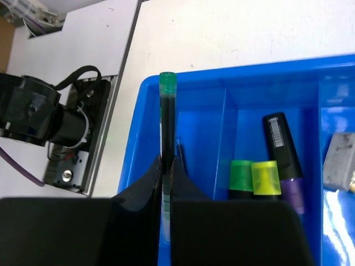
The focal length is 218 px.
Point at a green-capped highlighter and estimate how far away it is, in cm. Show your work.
Location: (241, 177)
Edge pixels: (229, 179), (251, 179)
Span in pixels = 251 - 229 = 22 px
Real span: about 2.2 cm
Depth = focal length * real span / span in pixels = 218 * 2.2 / 22 = 21.8 cm
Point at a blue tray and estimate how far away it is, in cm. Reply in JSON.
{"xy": [221, 74], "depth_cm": 20.3}
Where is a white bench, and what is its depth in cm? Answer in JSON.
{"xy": [249, 28], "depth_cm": 30.1}
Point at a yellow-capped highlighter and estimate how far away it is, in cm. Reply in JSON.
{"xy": [265, 177], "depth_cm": 21.3}
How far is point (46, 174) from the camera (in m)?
0.396
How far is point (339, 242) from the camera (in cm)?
19.5
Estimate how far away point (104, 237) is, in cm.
3.0
